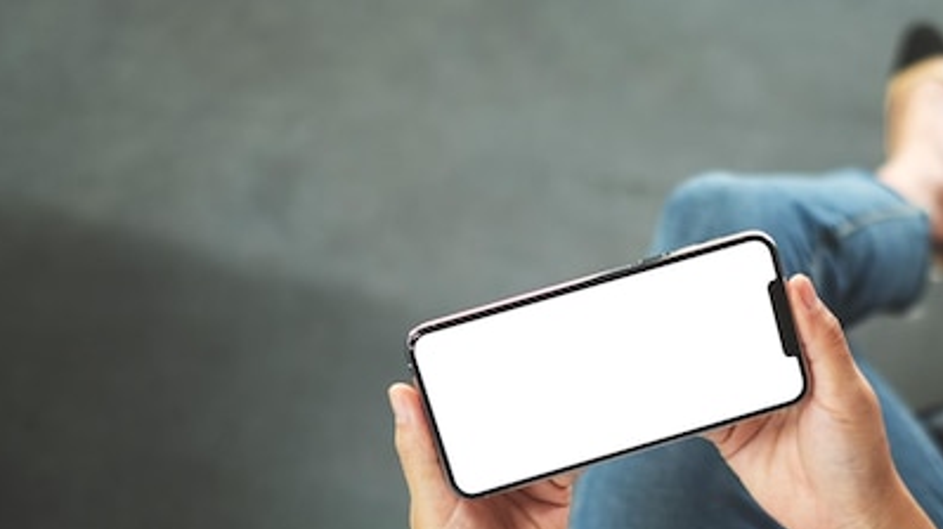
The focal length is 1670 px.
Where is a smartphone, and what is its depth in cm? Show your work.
Position in the image: (610, 364)
Edges: (431, 416), (785, 312)
Size in pixels = sqrt((785 - 431)^2 + (416 - 312)^2) = 369 px
True size: about 14.0 cm
Depth = focal length * true size / size in pixels = 1670 * 14.0 / 369 = 63.4 cm
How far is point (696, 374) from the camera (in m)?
0.640
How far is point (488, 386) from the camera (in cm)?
62.9
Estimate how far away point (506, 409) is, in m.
0.634
